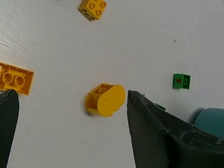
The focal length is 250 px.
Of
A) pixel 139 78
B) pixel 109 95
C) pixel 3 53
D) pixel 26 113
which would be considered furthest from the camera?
pixel 139 78

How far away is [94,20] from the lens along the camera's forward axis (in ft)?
1.325

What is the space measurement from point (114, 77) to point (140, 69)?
7.1cm

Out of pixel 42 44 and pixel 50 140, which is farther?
pixel 50 140

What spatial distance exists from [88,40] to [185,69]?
296 millimetres

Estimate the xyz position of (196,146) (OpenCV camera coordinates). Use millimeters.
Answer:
(22, 17, 73)

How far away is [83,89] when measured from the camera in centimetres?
40.1

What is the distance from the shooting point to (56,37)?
1.169ft

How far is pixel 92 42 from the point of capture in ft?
1.331

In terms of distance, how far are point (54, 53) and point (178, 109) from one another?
1.152 feet

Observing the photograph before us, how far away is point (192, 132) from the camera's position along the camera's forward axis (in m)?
0.090

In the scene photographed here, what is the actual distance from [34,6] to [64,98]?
0.461ft

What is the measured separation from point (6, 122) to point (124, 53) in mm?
354

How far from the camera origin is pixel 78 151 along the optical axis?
0.404m

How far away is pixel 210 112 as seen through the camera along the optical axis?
62.5cm

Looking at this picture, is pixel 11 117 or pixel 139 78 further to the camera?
pixel 139 78

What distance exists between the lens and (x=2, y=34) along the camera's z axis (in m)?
0.300

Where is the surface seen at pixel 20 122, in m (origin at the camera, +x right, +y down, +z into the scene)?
(-0.122, 0.052, 0.330)

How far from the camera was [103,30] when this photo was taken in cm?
42.0

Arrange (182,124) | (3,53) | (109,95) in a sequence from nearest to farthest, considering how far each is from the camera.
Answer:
1. (182,124)
2. (3,53)
3. (109,95)

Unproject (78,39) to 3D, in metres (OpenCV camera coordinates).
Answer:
(-0.052, -0.069, 0.386)

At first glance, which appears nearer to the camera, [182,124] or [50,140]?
[182,124]

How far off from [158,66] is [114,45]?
5.30 inches
